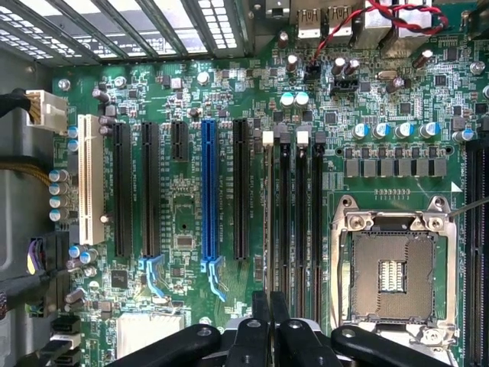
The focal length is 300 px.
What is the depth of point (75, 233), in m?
0.210
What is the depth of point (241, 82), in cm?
19.9
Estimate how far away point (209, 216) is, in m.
0.196
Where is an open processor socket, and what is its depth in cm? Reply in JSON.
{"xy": [393, 267], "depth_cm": 19.0}
